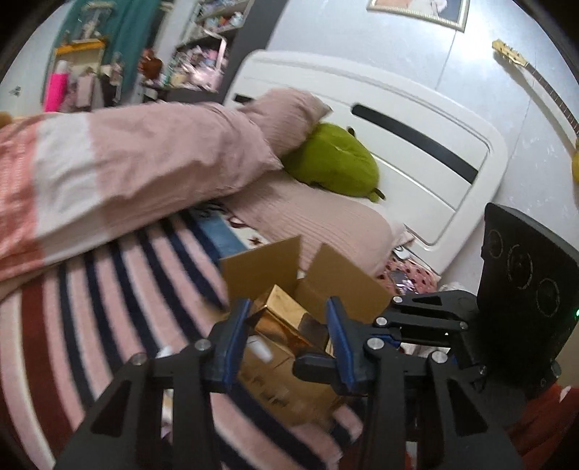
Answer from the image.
The point at (310, 79) lies at roughly 82.7 centimetres from the camera.
The point at (358, 342) and the point at (384, 344) are 1.1 centimetres apart.
Of the point at (247, 72) and the point at (411, 266), the more remote from the camera is the point at (247, 72).
As far as I can tell, the point at (384, 344) is 7.7 centimetres from the camera.
Looking at the point at (377, 296) and the point at (186, 85), what sits nearer the lens is the point at (377, 296).
The estimated depth of the point at (358, 342) from the camera is 8.3 centimetres.
